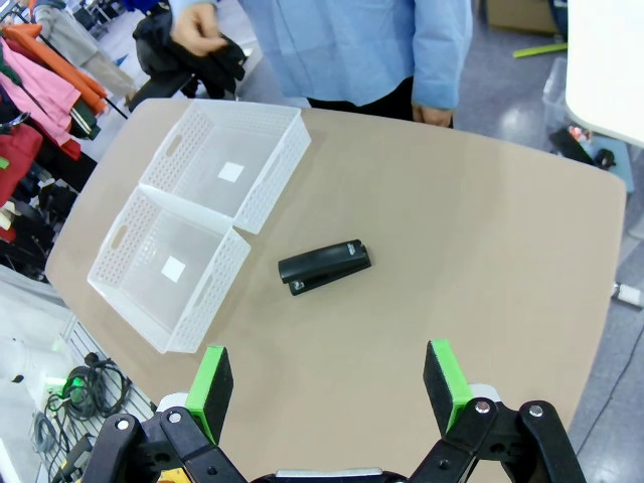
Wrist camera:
> How big is the small black stapler along its longest side?
0.11 meters.
> Estimate the distance that separates the small black stapler seen at (307, 271) and the small white label seen at (231, 170).
0.30 meters.
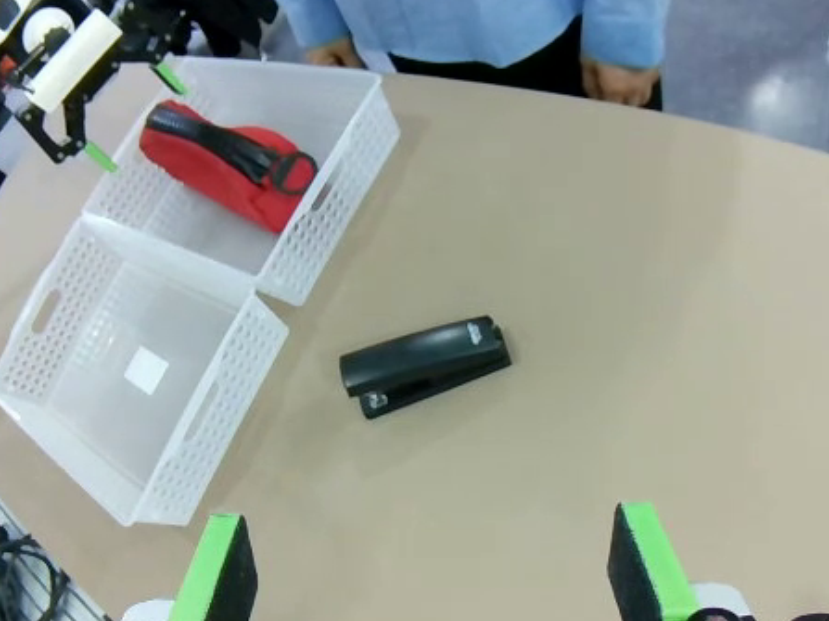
> How big is the black stapler along its longest side?
0.11 meters.
> Estimate the distance that separates the small white label seen at (147, 367) and the black stapler seen at (394, 375).
0.29 meters.
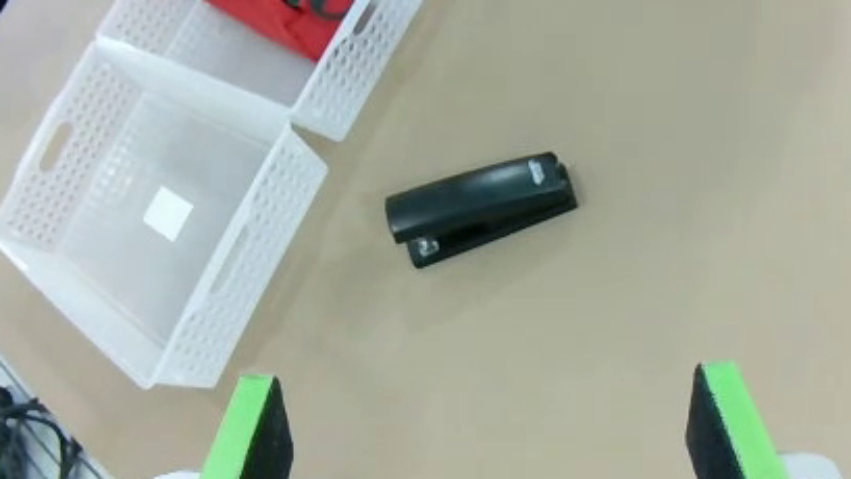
> Estimate the distance that separates the small white label seen at (169, 211) and the black stapler seen at (450, 215).
0.29 meters.
